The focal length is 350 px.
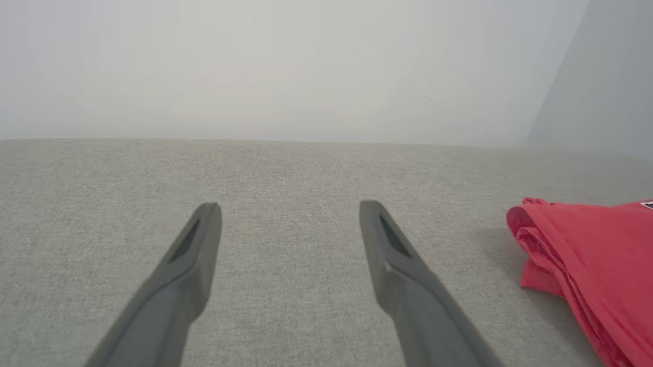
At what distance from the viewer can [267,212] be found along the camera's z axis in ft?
0.991

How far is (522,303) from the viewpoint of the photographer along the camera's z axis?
0.260 meters

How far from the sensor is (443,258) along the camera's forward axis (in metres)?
0.283

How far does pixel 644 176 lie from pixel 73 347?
2.154ft

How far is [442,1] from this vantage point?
0.557 m

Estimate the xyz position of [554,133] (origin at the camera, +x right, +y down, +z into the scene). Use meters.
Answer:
(0.493, -0.111, 0.787)

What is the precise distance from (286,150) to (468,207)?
20.4 cm

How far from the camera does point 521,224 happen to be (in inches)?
10.80

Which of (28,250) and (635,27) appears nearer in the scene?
(28,250)

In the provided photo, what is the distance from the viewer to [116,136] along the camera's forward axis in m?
0.530

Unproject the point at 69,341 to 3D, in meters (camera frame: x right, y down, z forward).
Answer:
(-0.145, 0.090, 0.191)

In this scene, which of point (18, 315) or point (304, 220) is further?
point (304, 220)

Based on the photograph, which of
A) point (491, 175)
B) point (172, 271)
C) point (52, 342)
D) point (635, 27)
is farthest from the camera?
point (635, 27)

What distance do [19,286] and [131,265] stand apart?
0.069 meters

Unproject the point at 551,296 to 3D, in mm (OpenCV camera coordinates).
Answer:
(160, 80, 269)

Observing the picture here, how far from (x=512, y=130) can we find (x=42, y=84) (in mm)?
852

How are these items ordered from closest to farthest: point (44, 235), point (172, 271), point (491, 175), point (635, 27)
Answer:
1. point (172, 271)
2. point (44, 235)
3. point (491, 175)
4. point (635, 27)

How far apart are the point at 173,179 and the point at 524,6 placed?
0.640 m

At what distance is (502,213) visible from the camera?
0.350 meters

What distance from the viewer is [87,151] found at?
1.206 feet

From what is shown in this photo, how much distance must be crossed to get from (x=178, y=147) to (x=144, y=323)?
365 millimetres

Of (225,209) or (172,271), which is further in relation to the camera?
(225,209)

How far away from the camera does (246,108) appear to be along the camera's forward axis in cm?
56.7
